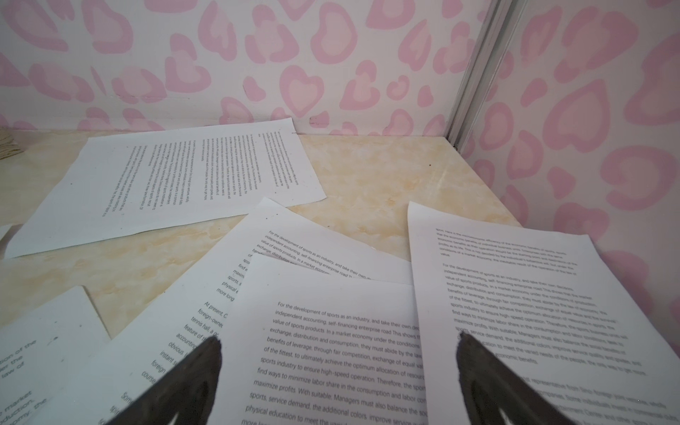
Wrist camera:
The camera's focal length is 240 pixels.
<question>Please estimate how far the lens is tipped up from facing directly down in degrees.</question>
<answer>48 deg</answer>
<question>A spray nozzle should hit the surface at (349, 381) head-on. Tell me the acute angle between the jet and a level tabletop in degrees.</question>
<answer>88 deg</answer>
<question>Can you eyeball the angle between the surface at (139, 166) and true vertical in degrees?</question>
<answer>90 deg</answer>
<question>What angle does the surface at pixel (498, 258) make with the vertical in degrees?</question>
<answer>90 deg</answer>
